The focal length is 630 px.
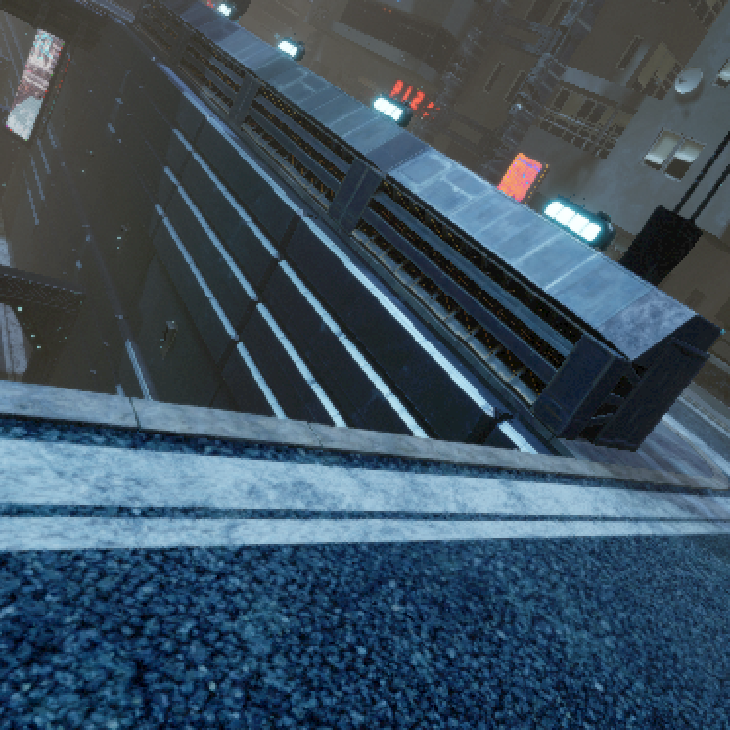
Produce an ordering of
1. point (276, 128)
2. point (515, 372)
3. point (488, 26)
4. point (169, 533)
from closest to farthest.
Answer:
point (169, 533)
point (515, 372)
point (276, 128)
point (488, 26)

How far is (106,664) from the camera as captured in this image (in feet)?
7.63

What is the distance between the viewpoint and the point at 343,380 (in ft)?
31.8

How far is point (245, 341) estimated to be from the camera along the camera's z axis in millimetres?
12168

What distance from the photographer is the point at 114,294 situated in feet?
61.4

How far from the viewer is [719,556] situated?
6.53 metres

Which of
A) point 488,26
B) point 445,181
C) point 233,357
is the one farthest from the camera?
point 488,26

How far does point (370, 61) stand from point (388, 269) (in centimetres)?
2723

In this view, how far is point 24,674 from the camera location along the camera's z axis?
7.11ft

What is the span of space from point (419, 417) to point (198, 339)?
723cm

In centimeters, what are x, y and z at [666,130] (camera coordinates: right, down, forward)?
(997, -774, 1973)

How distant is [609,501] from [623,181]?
17.4 meters

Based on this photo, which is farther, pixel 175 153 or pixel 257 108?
pixel 175 153

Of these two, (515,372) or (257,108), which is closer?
(515,372)

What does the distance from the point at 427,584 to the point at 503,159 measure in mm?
22022

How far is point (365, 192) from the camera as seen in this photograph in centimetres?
1086

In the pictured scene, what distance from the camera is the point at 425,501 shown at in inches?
174

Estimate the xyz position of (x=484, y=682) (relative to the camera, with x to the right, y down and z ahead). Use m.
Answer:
(0.61, 1.60, 3.17)

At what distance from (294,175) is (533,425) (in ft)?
25.8

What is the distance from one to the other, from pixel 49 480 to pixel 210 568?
0.81 m

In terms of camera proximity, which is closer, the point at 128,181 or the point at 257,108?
the point at 257,108

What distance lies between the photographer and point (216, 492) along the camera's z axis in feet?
11.2

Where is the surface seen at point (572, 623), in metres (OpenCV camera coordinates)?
(1.36, 1.68, 4.02)
